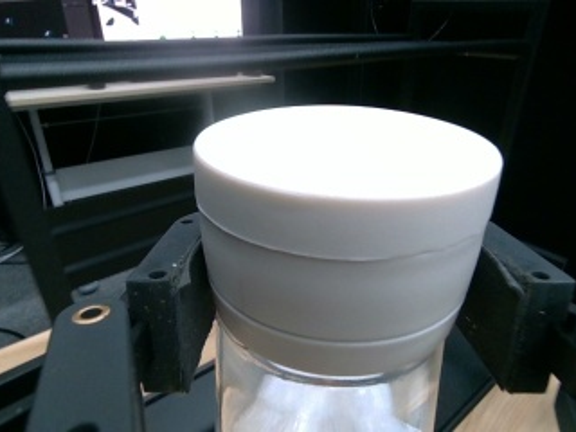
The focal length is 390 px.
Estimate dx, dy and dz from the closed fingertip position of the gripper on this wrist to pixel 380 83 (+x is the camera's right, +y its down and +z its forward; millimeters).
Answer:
(311, -466, 1238)

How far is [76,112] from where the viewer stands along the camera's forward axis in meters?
1.491

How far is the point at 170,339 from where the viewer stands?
0.073 metres

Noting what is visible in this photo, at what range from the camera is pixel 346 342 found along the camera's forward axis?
0.217 ft

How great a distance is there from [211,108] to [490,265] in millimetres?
1793

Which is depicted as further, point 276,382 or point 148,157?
point 148,157

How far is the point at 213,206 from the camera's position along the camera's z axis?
66 millimetres

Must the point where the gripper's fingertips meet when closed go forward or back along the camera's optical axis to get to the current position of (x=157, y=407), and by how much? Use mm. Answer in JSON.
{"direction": "forward", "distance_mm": 214}

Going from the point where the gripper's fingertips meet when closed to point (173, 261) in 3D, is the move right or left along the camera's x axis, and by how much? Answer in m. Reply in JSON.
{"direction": "left", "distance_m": 0.032}

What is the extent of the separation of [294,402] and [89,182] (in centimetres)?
170.1

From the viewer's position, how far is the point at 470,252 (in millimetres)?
69

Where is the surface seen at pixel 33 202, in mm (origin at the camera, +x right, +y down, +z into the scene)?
(-124, -7, 190)

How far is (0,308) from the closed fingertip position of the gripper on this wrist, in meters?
1.673

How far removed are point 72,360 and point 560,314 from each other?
0.082 meters

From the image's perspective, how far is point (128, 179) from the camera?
5.350ft

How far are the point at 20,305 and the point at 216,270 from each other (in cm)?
166.6

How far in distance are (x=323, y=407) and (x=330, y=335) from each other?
17 mm

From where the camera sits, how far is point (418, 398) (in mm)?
78

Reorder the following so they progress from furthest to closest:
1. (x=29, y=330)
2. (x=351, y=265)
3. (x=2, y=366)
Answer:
(x=29, y=330), (x=2, y=366), (x=351, y=265)

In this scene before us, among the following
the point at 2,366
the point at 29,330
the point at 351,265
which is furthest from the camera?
the point at 29,330

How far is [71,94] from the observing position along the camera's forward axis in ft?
3.920

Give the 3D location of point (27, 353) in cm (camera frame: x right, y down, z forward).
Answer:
(-27.1, 14.4, 40.5)

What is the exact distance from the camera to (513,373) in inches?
2.91

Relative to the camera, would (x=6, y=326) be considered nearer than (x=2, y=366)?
No

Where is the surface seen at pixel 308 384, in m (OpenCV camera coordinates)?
(0.004, 0.031, 0.071)

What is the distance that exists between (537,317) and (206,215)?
2.46 inches

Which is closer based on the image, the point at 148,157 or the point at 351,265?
the point at 351,265
